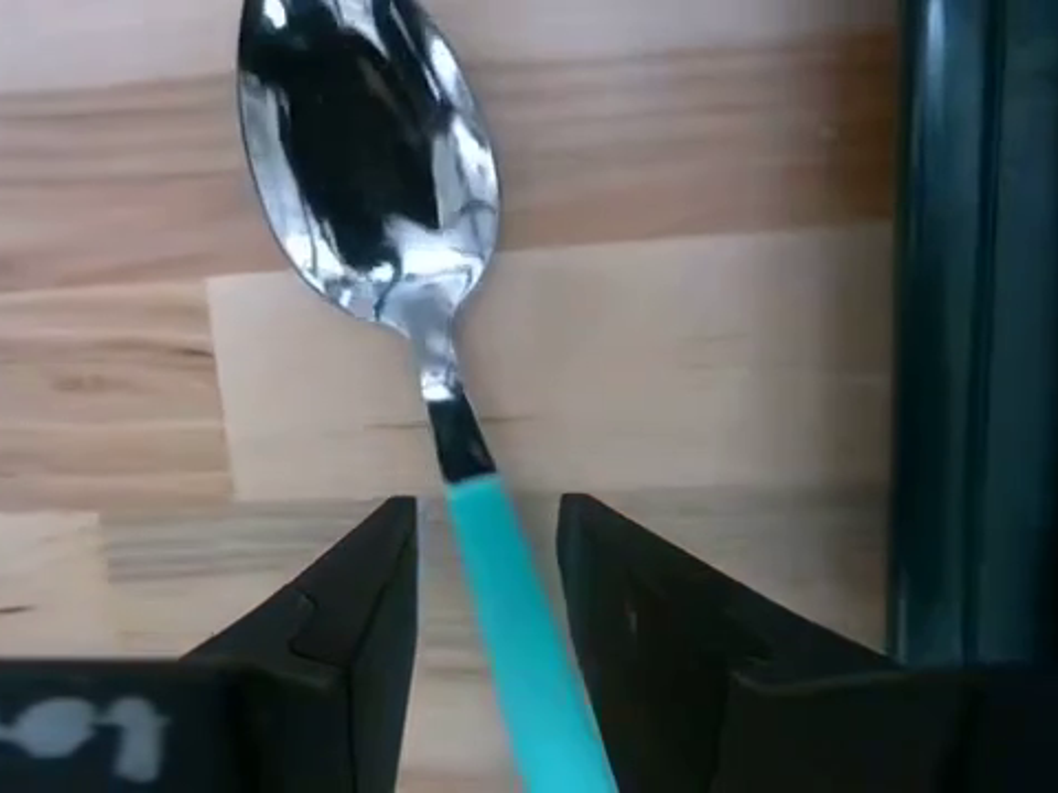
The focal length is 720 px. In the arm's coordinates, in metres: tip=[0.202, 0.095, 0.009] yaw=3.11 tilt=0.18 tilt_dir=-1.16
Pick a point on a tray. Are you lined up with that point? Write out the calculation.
Tray: at (999, 331)
Where the gripper would land: (495, 491)
Error right in the picture ≈ 0.077 m
Error up in the picture ≈ 0.029 m
Picture right, in the arm's axes = (cos(yaw), sin(yaw)) = (cos(3.11), sin(3.11)) = (-1.000, 0.032)
Picture up, in the arm's axes = (-sin(yaw), cos(yaw)) = (-0.032, -1.000)
Move = error right × picture right + error up × picture up = 0.077 × (-1.000, 0.032) + 0.029 × (-0.032, -1.000) = (-0.078, -0.027) m
New position = tip + move = (0.202, 0.095) + (-0.078, -0.027) = (0.124, 0.068) m
Length of the move = √((-0.078)² + (-0.027)²) = 0.083 m
Lined up (within 0.02 m)? 0.083 ≥ 0.02, so no
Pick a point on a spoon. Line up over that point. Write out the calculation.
Spoon: at (448, 419)
Where the gripper would land: (495, 491)
Error right in the picture ≈ -0.008 m
Error up in the picture ≈ 0.013 m
Picture right, in the arm's axes = (cos(yaw), sin(yaw)) = (cos(3.11), sin(3.11)) = (-1.000, 0.032)
Picture up, in the arm's axes = (-sin(yaw), cos(yaw)) = (-0.032, -1.000)
Move = error right × picture right + error up × picture up = -0.008 × (-1.000, 0.032) + 0.013 × (-0.032, -1.000) = (0.008, -0.013) m
New position = tip + move = (0.202, 0.095) + (0.008, -0.013) = (0.210, 0.082) m
Length of the move = √(0.008² + (-0.013)²) = 0.015 m
Already lined up (within 0.02 m)? 0.015 < 0.02, so yes
